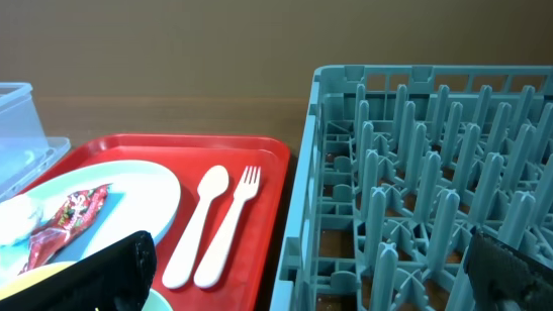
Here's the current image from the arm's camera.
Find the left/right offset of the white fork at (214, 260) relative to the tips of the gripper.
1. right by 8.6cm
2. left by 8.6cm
2.

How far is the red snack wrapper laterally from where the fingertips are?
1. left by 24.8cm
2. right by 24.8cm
1.

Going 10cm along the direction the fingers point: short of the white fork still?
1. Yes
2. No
1.

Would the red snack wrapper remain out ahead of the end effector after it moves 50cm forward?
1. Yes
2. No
2.

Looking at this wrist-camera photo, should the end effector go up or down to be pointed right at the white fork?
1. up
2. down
2.

